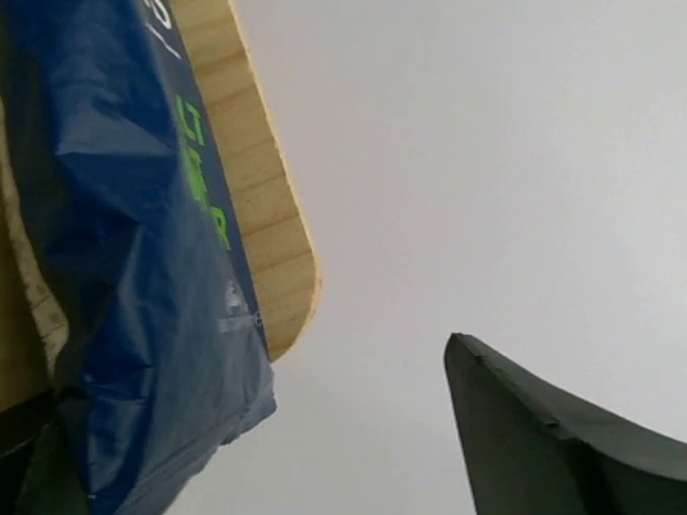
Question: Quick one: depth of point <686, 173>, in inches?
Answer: It's 13.2 in away.

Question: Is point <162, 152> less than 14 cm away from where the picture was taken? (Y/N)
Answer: Y

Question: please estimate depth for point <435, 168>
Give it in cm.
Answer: Maybe 32.7 cm.

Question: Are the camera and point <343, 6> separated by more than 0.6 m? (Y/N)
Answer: N

